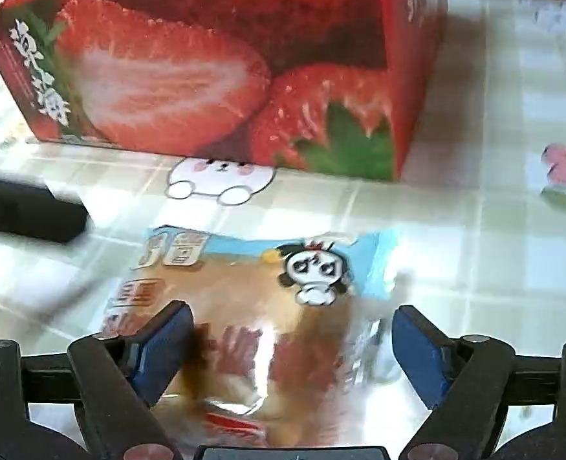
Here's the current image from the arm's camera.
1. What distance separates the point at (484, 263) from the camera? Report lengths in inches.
About 8.4 in
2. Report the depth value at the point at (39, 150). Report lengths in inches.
About 14.8 in
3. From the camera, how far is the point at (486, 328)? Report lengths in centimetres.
About 19.1 cm
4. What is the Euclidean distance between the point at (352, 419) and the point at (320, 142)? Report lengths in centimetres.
About 14.7 cm
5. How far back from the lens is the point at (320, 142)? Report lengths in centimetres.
About 25.9 cm
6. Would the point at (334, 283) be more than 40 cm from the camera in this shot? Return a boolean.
False
